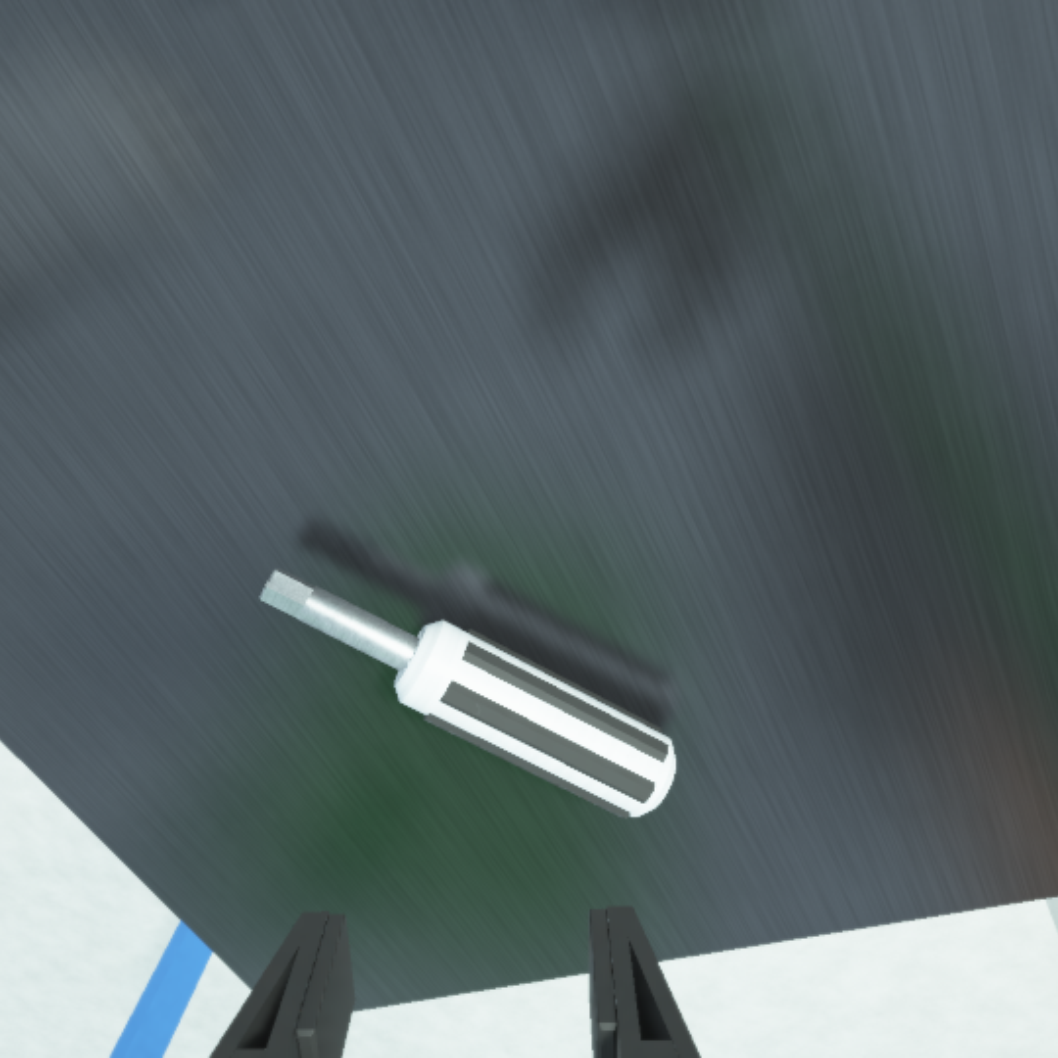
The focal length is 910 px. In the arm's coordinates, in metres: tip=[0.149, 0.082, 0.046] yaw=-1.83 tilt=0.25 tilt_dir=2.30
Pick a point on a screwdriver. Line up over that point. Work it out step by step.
Screwdriver: at (502, 702)
Spot straight below the gripper: (564, 513)
Gap right in the image ≈ -0.013 m
Gap up in the image ≈ -0.041 m
Image right, in the arm's axes = (cos(yaw), sin(yaw)) = (cos(-1.83), sin(-1.83)) = (-0.256, -0.967)
Image up, in the arm's axes = (-sin(yaw), cos(yaw)) = (0.967, -0.256)
Move = gap right · image right + gap up · image up = -0.013 · (-0.256, -0.967) + (-0.041) · (0.967, -0.256) = (-0.036, 0.023) m
New position = tip + move = (0.149, 0.082) + (-0.036, 0.023) = (0.113, 0.105) m
Distance to move = √((-0.036)² + 0.023²) = 0.043 m
Lined up already (within 0.02 m)? 0.043 ≥ 0.02, so no
